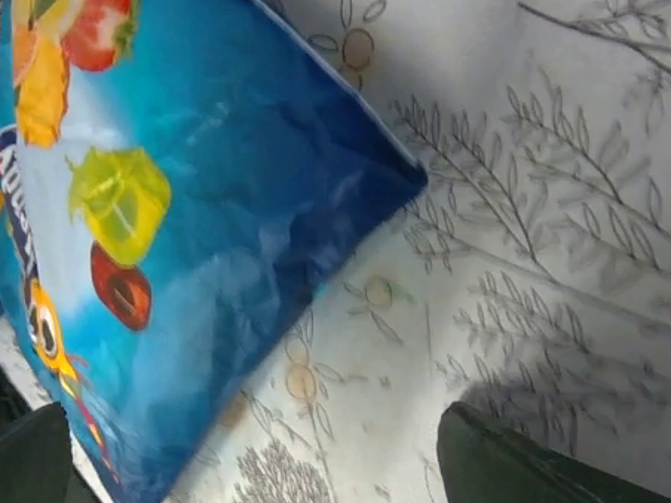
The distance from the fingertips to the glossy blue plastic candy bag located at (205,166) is 60mm.
